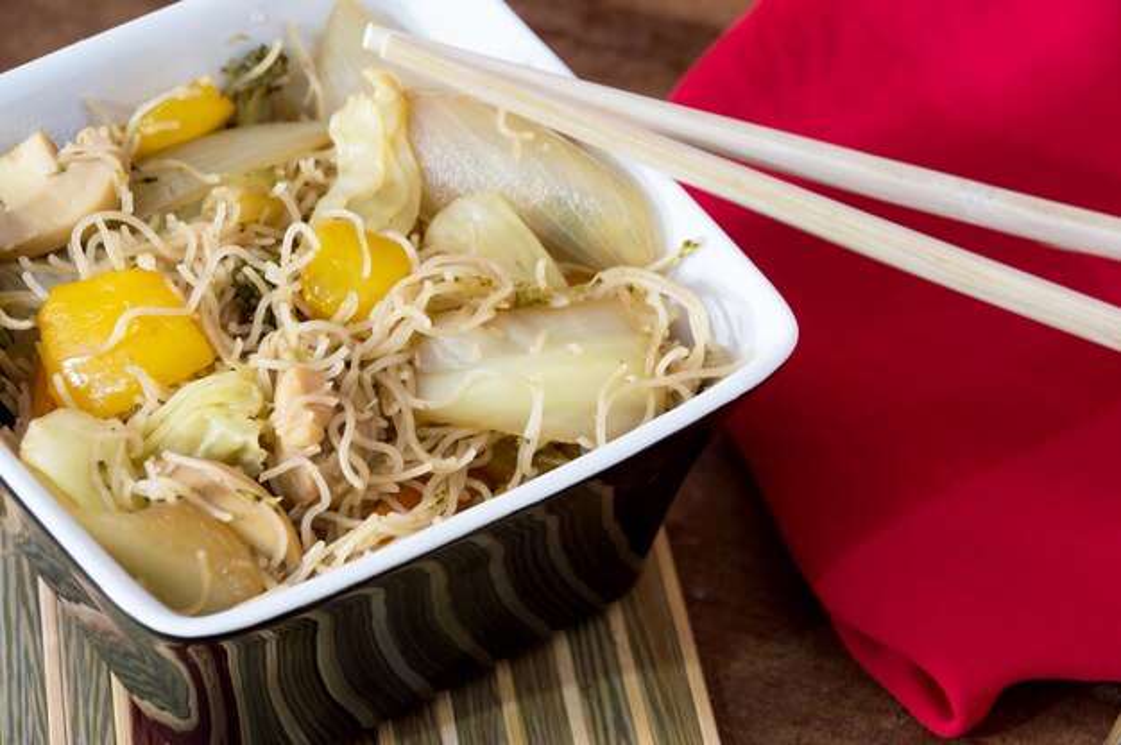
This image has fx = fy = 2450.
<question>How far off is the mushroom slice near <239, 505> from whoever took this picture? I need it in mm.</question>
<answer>441 millimeters or so.</answer>
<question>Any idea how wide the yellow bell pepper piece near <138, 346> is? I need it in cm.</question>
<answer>That'd be about 3.0 centimeters.</answer>
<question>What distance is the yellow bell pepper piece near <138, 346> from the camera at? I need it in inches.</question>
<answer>17.8 inches from the camera.</answer>
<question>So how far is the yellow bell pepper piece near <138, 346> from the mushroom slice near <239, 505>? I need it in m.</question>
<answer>Close to 0.037 meters.</answer>
